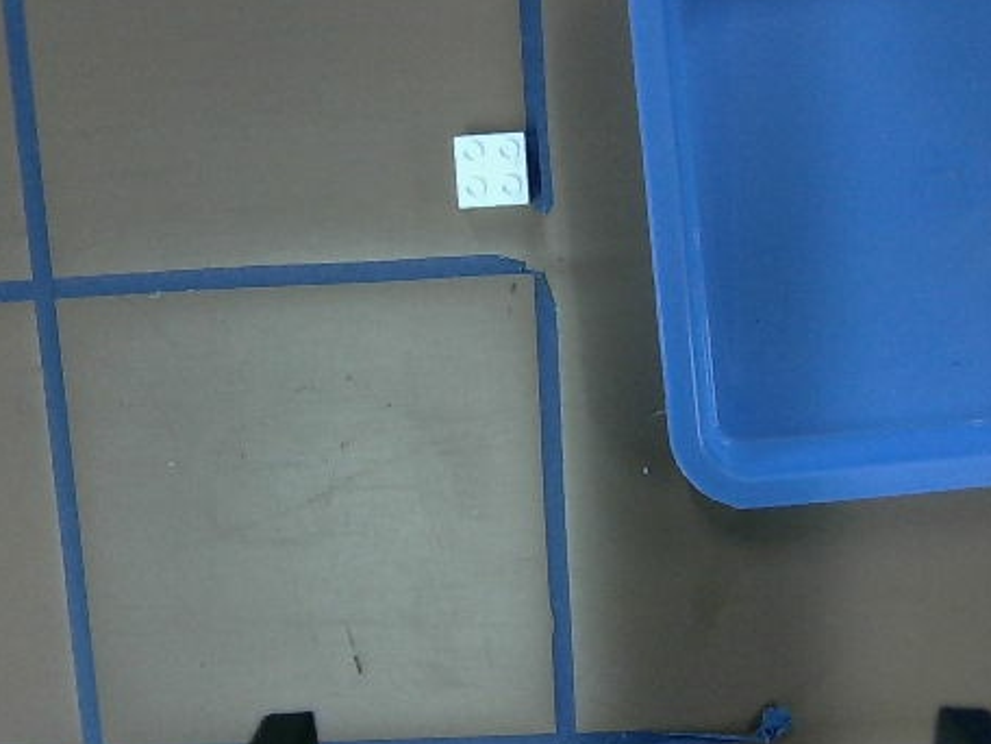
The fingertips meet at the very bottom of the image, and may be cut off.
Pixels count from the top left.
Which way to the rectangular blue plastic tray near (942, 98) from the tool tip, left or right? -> Should be right.
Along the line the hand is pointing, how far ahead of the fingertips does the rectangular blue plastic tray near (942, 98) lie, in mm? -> Around 318 millimeters to go.
